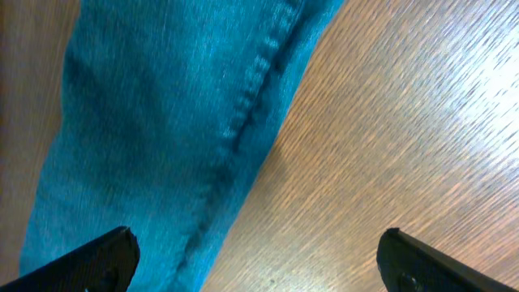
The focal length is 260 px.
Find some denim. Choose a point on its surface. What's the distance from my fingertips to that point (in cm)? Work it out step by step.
Where the fingertips would meet: pixel (256, 241), depth ≈ 9.5 cm
Denim: pixel (184, 68), depth ≈ 15.1 cm
Ahead = object depth - fingertip depth = 15.1 - 9.5 = 5.6 cm
Right of the fingertips ≈ -4.2 cm
Down from the fingertips ≈ -7.9 cm
Distance = sqrt(ahead^2 + right^2 + down^2) = sqrt(5.6^2 + (-4.2)^2 + (-7.9)^2) = 10.6 cm
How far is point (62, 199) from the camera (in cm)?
18.1
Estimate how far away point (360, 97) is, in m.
0.14
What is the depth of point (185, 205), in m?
0.18
